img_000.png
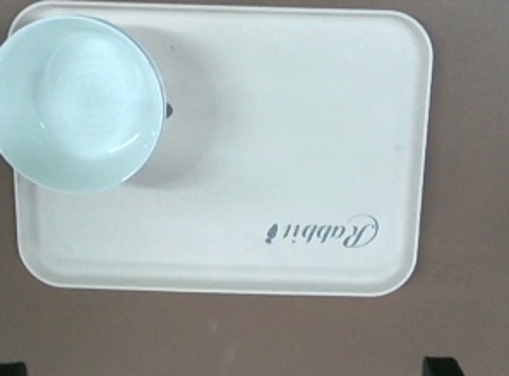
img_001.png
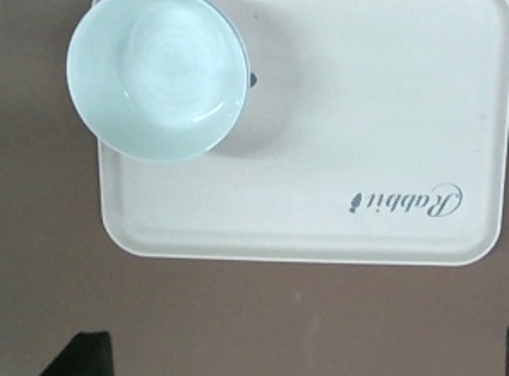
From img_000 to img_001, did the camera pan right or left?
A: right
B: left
B: left
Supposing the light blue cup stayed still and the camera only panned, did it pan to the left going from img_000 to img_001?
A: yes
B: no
A: yes
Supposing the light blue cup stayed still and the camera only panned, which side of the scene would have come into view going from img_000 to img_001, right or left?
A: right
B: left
B: left
